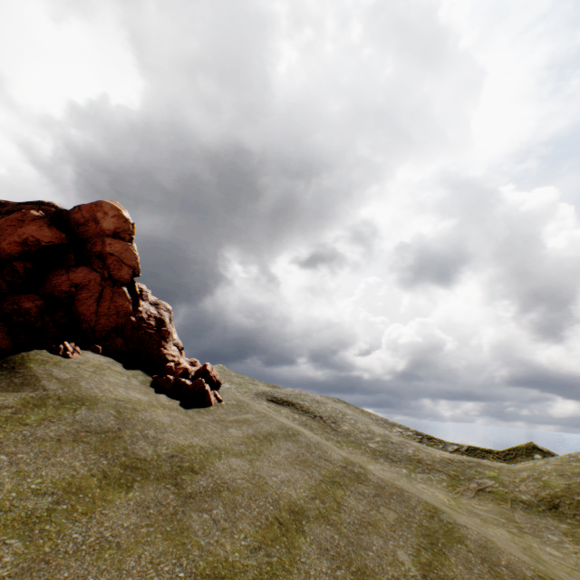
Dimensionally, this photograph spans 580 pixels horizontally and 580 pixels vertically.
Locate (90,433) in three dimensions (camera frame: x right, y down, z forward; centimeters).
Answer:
(-534, 384, 775)

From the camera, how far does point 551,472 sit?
74.9ft

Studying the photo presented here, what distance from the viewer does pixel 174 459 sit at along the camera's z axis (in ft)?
26.5

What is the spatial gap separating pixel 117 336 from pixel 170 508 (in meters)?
10.9

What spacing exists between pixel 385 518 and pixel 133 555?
7.29m

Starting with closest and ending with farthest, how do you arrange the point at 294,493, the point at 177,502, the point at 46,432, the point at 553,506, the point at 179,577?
the point at 179,577, the point at 177,502, the point at 46,432, the point at 294,493, the point at 553,506

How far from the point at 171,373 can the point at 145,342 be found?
3.14 metres

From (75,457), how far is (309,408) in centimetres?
3128

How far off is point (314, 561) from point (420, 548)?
3584 mm

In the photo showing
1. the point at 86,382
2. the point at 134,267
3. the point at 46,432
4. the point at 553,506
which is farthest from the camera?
the point at 553,506

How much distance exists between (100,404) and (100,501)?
378 centimetres

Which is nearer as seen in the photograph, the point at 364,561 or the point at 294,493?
the point at 364,561

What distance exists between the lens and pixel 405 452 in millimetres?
26875

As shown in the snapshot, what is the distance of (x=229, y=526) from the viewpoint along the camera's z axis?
6.64 metres

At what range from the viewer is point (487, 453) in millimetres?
43188

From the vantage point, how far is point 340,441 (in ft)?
90.5

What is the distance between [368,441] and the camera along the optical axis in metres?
28.3

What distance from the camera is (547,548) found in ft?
48.8

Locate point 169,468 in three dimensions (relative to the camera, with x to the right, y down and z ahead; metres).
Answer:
(-3.20, 4.72, 7.68)

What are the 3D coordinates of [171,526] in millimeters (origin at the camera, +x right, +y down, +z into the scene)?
(-2484, 4977, 6090)

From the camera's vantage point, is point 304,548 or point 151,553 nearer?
point 151,553

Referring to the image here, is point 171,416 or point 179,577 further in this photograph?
point 171,416

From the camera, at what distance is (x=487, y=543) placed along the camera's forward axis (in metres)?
9.17
